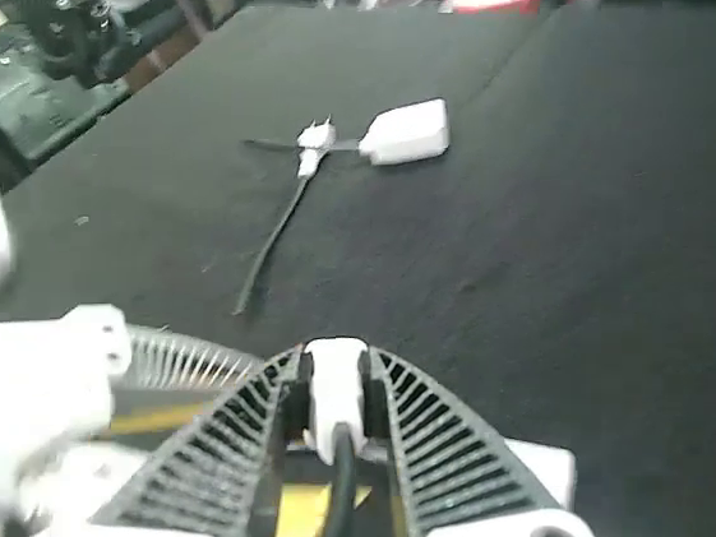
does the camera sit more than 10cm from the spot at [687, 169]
Yes

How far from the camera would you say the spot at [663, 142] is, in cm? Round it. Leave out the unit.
30

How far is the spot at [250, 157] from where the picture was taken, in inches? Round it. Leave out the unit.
17

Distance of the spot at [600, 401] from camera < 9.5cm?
No

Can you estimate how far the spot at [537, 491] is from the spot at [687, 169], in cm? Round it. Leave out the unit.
25

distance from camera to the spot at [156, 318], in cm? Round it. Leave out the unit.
35

